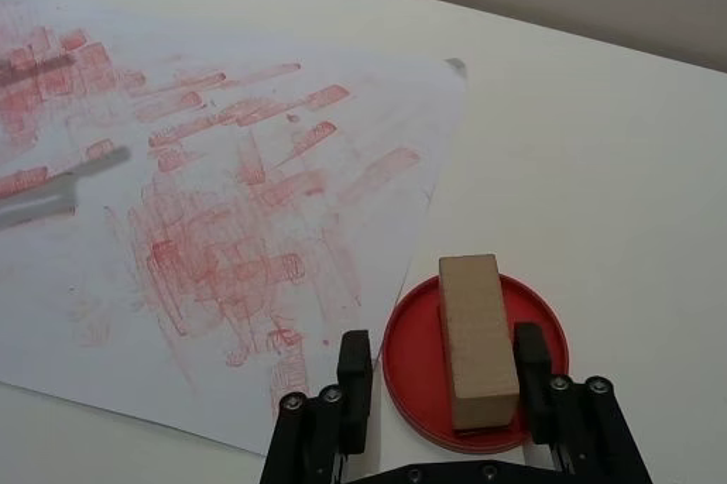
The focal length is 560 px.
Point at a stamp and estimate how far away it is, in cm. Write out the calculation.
Position in the image: (476, 339)
Endpoints: (470, 256), (487, 427)
Size in pixels = sqrt((487 - 470)**2 + (427 - 256)**2) = 172 px
True size ~ 5.2 cm
Depth = focal length * true size / size in pixels = 560 * 5.2 / 172 = 16.9 cm
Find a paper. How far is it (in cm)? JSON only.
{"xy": [189, 191], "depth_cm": 24.6}
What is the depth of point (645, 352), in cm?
20.5
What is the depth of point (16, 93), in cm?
27.7
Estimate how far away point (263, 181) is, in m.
0.249
